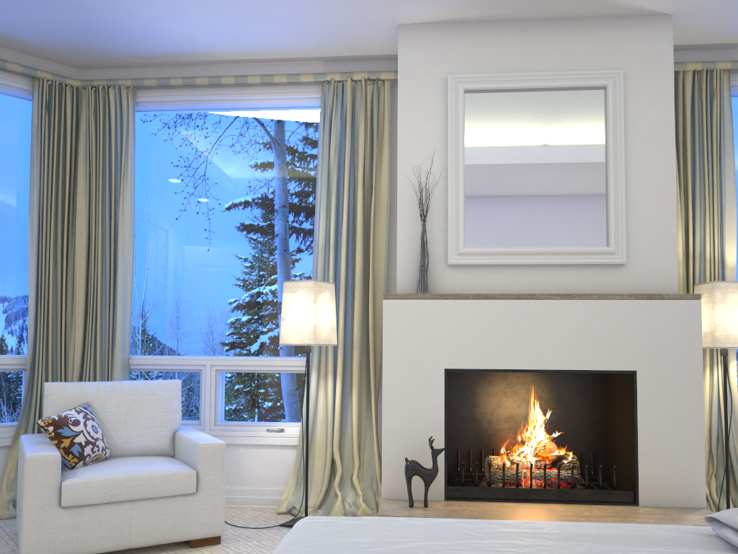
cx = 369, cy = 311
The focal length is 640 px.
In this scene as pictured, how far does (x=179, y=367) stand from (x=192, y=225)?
0.83 metres

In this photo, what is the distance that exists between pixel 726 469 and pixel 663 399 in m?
0.54

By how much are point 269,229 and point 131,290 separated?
86 centimetres

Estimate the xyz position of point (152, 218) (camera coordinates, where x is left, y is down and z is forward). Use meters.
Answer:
(1.27, -0.55, 3.75)

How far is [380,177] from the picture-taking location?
3.51m

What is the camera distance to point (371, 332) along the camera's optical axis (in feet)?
11.2

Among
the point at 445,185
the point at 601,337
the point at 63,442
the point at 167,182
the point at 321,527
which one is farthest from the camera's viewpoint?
the point at 167,182

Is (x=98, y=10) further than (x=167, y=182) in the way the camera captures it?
No

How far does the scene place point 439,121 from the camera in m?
3.16

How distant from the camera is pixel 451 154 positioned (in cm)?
312

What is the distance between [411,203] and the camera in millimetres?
3153

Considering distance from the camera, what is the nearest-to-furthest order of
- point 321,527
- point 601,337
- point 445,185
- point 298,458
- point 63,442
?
point 321,527 < point 63,442 < point 601,337 < point 445,185 < point 298,458

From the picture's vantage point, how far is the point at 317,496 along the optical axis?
3367 mm

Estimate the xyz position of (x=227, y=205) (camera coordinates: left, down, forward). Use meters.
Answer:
(0.82, -0.62, 3.71)

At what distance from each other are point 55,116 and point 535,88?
262cm

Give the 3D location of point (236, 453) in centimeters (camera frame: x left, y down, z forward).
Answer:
(74, 79, 355)

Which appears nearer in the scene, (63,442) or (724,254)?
(63,442)

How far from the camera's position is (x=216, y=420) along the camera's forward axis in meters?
3.58

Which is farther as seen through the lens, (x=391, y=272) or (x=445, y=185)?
(x=391, y=272)

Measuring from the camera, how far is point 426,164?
316 centimetres

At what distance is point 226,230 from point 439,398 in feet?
5.31

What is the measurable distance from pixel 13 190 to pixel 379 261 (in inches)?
82.1

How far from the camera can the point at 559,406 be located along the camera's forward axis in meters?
3.38
